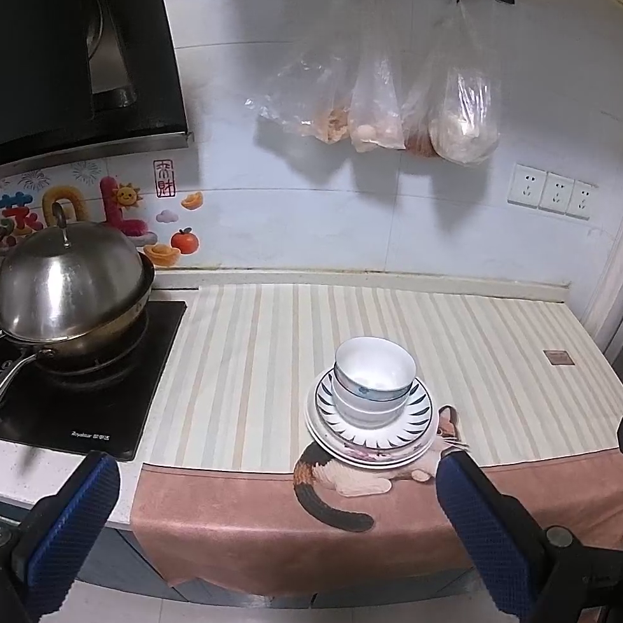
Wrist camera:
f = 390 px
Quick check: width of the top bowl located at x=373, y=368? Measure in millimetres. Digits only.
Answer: 111
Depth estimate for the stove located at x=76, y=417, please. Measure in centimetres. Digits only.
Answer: 57
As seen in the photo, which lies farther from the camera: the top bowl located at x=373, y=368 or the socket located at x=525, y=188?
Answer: socket
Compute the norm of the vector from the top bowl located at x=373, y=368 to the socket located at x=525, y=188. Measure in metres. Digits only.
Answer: 0.57
